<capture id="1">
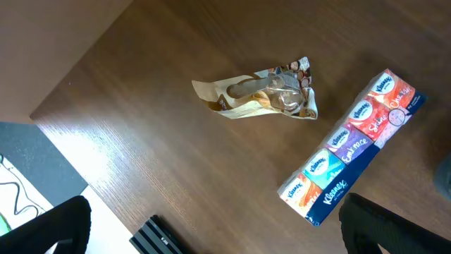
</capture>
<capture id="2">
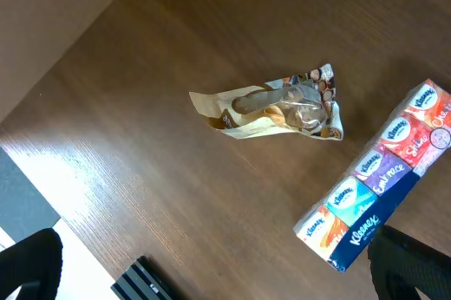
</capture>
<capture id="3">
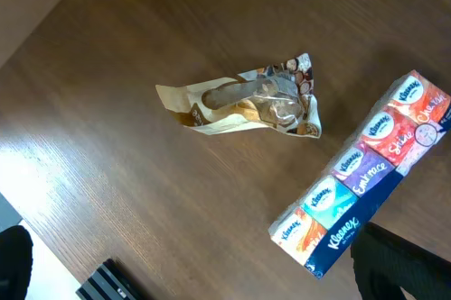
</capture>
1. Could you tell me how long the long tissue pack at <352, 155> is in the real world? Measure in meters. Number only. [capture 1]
0.264
